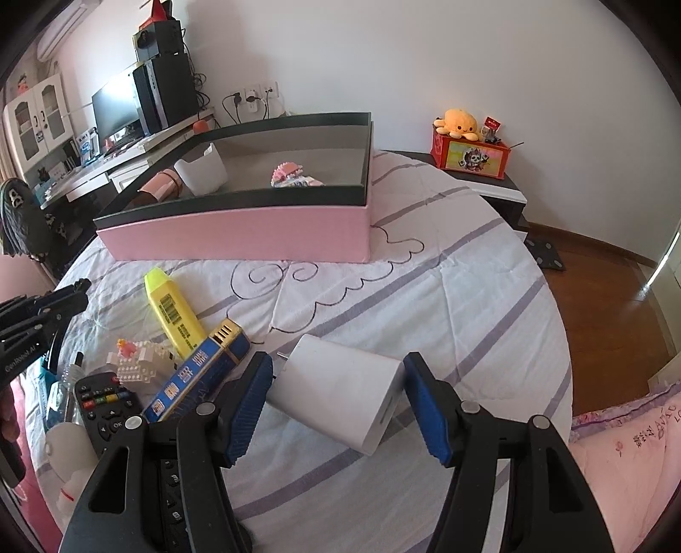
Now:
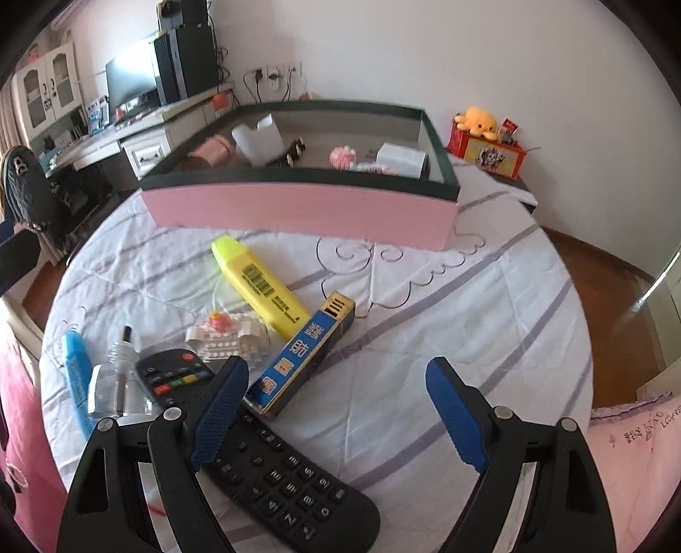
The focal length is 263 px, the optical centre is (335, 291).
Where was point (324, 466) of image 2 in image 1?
hidden
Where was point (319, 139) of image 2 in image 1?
[266, 160]
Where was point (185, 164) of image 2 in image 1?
[137, 200]
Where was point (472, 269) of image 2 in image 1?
[399, 279]
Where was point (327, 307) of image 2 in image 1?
[215, 334]
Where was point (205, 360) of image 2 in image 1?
[120, 382]
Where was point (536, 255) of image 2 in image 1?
[495, 254]
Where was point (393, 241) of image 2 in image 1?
[310, 258]
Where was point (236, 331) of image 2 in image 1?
[137, 356]
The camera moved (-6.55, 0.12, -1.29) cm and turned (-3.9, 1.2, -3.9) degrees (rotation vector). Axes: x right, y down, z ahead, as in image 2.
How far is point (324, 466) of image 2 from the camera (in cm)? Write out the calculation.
In image 1: hidden, so can't triangulate
Depth by eye ≈ 10.8 cm
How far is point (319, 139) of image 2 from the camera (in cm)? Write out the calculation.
In image 1: (266, 160)
Lens distortion: too large to triangulate
Depth by eye ≈ 32.3 cm
